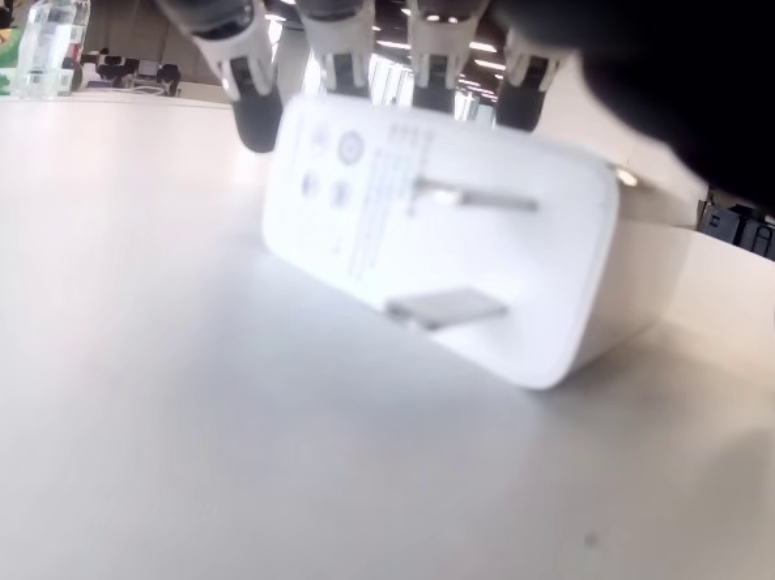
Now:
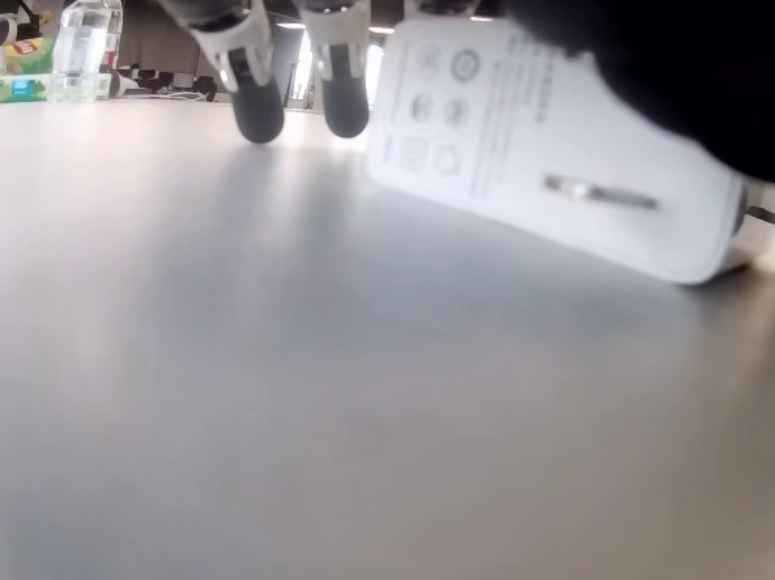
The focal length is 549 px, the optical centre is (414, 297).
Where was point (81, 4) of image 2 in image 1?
[48, 1]
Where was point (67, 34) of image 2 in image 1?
[33, 30]
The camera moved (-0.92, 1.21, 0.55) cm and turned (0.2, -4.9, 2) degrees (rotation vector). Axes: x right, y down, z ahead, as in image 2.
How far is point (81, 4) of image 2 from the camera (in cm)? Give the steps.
In image 1: (48, 1)
Lens distortion: too large to triangulate
Estimated depth: about 41.3 cm
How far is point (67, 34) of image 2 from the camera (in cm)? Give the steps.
In image 1: (33, 30)
Lens distortion: too large to triangulate
Estimated depth: about 41.7 cm
